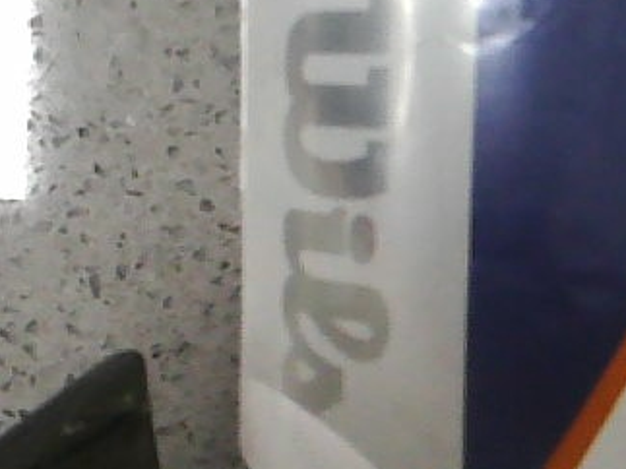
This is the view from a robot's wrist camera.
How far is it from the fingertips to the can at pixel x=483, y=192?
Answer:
0.029m
